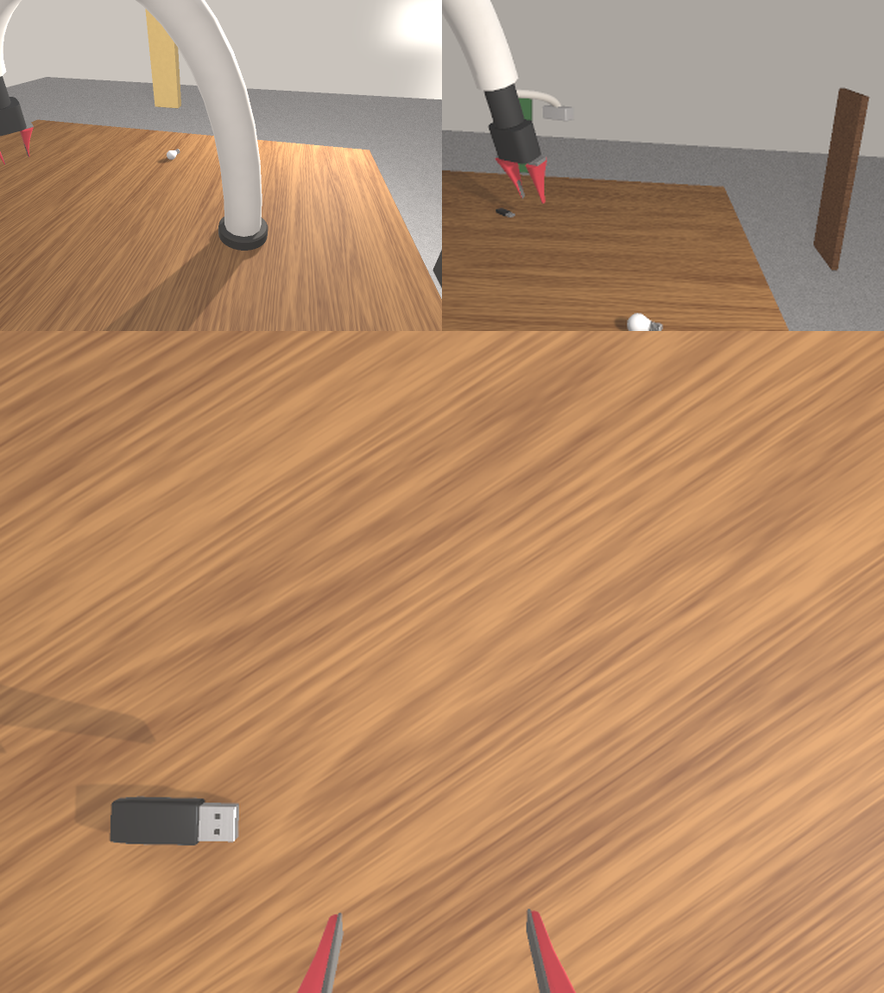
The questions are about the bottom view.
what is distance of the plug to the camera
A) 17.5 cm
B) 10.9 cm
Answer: A) 17.5 cm
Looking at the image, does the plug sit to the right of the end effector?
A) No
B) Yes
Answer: A) No
